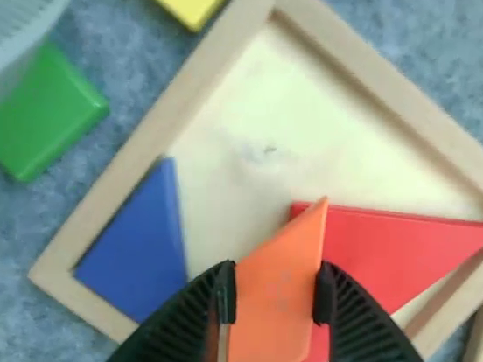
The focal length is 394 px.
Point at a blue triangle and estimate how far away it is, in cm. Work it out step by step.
Location: (137, 253)
Edge pixels: (117, 213), (185, 266)
Span in pixels = sqrt((185 - 117)**2 + (266 - 213)**2) = 86 px
Physical span ~ 2.6 cm
Distance = focal length * physical span / span in pixels = 394 * 2.6 / 86 = 11.9 cm
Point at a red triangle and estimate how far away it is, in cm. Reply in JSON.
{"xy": [399, 244], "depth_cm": 12.2}
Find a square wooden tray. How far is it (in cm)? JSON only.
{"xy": [399, 108], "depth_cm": 11.8}
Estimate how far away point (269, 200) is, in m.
0.126
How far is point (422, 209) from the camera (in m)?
0.127
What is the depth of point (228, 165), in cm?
12.4
